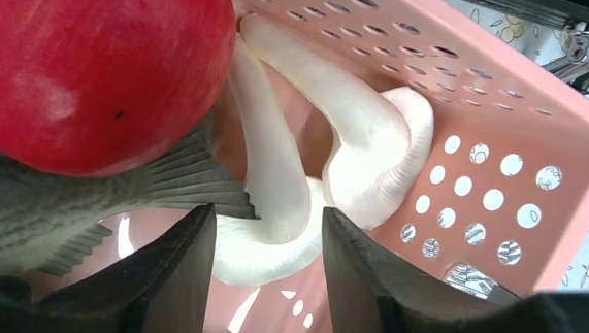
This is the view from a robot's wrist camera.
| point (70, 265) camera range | 15.6 cm |
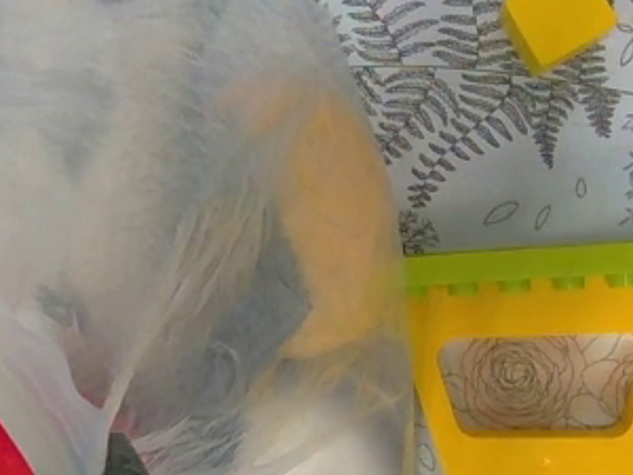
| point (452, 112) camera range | 34.7 cm |
